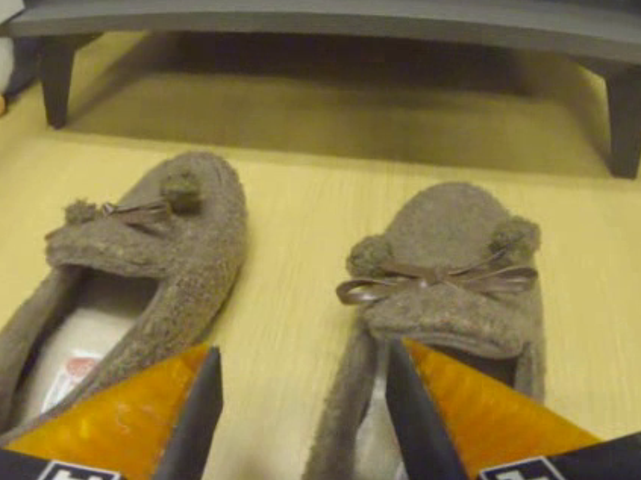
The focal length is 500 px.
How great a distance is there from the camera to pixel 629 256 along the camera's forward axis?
0.26 m

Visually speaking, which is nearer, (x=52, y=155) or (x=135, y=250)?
(x=135, y=250)

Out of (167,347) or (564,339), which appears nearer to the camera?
(167,347)

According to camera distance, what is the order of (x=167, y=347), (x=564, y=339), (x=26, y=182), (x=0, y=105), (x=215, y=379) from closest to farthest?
(x=215, y=379)
(x=167, y=347)
(x=564, y=339)
(x=26, y=182)
(x=0, y=105)

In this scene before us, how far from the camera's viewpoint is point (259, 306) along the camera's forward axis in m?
0.25

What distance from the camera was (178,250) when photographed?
19.1 centimetres

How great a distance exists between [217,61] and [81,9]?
172mm

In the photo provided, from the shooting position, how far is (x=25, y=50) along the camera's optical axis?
37.6cm

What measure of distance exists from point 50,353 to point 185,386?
0.09 m

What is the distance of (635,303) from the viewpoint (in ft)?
0.77

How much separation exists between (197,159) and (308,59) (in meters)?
0.22

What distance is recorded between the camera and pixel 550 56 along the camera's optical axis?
0.41 m

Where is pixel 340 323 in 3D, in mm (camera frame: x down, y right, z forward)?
(47, 10, 239)

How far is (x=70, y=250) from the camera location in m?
0.17

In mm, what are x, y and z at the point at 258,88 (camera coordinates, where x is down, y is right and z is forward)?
(-140, -51, 379)

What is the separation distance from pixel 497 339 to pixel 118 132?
320mm

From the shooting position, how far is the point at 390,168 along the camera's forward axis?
31.3cm

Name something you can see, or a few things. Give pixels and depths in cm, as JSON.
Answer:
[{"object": "shoe cabinet", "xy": [334, 11], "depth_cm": 22.5}]
